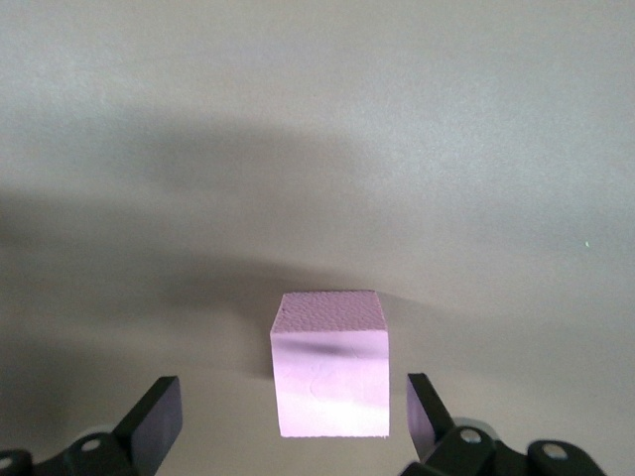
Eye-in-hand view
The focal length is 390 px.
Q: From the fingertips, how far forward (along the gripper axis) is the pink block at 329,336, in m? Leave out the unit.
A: 0.030
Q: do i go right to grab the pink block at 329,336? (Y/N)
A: Y
